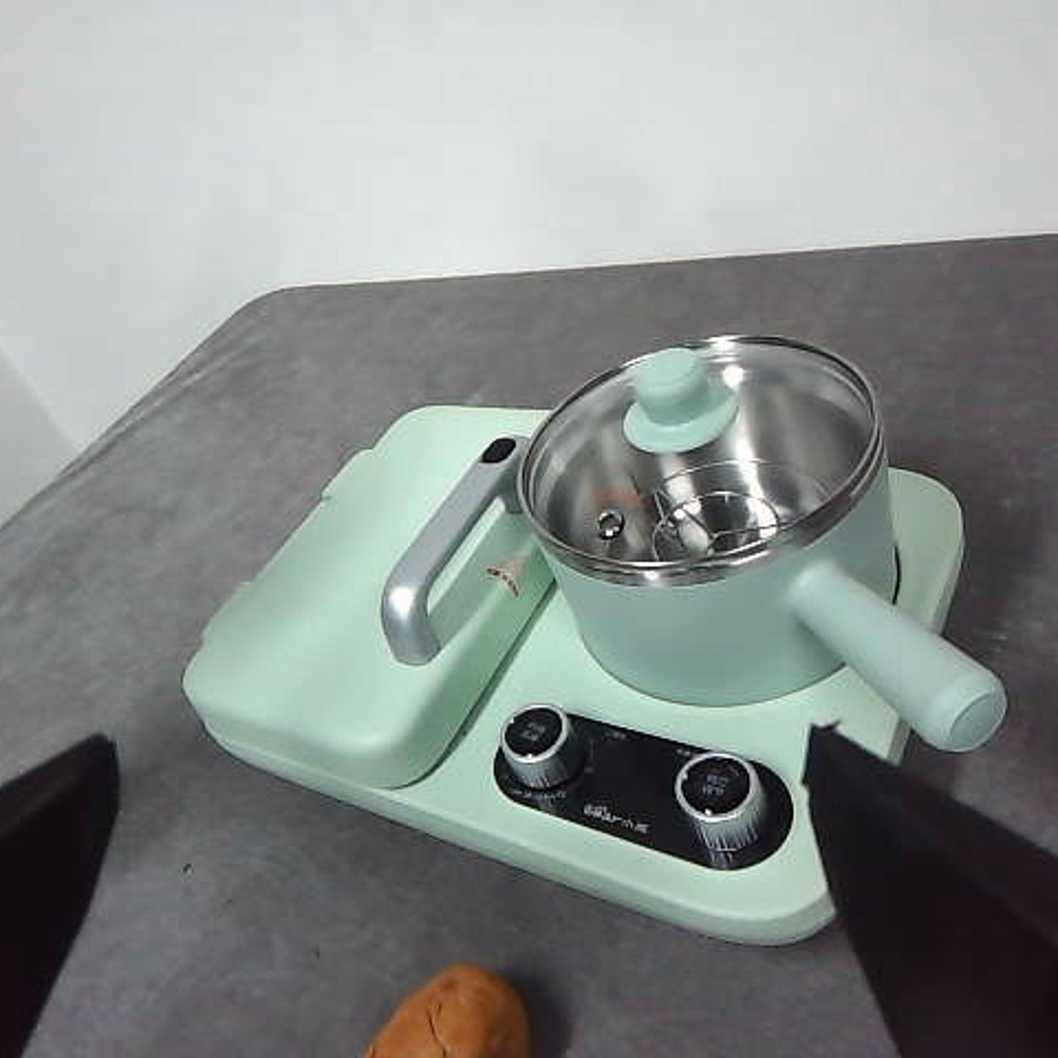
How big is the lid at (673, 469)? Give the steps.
Physical span: about 15.0 cm
Opposite edges: (535, 524), (871, 391)
Apparent span = sqrt((871 - 535)^2 + (524 - 391)^2) = 361 px
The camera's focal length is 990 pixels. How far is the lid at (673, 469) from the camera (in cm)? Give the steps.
Depth = focal length * physical span / apparent span = 990 * 15.0 / 361 = 41.1 cm
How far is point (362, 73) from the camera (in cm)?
88.7
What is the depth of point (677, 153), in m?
0.800
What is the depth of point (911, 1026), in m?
0.099
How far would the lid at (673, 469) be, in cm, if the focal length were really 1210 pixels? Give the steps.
Depth = focal length * physical span / apparent span = 1210 * 15.0 / 361 = 50.3 cm
